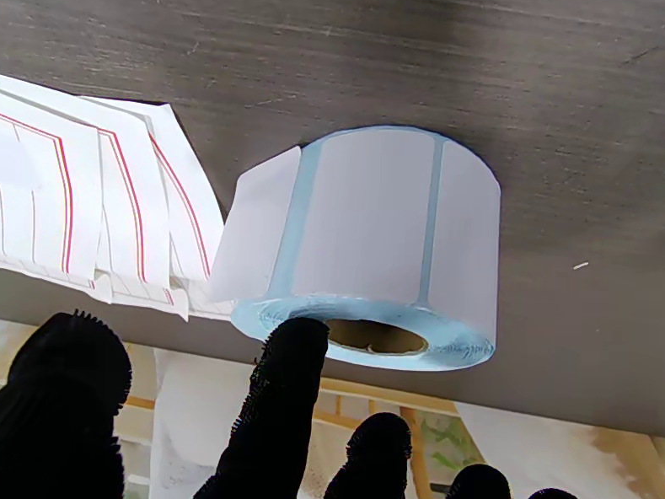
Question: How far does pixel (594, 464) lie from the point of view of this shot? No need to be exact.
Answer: I'd say 53 centimetres.

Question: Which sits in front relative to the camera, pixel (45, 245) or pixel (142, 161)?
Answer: Pixel (142, 161).

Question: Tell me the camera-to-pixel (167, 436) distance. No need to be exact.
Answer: I'd say 49 centimetres.

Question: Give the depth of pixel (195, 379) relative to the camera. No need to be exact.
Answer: That's 53 centimetres.

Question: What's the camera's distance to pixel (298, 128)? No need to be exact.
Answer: Around 16 centimetres.

